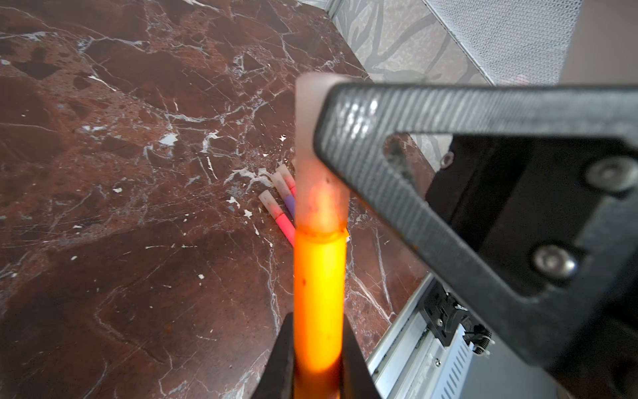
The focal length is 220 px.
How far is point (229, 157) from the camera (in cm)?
30.0
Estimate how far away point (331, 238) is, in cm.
5.9
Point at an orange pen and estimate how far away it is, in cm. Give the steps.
Position in the image: (320, 384)
Edges: (295, 235), (346, 236)
Size in the image = sqrt((346 - 295)^2 + (236 - 235)^2) = 51 px
True size ≈ 1.4 cm
Distance = focal length * true size / size in the image = 220 * 1.4 / 51 = 6.0 cm
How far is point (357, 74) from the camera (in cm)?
61.6
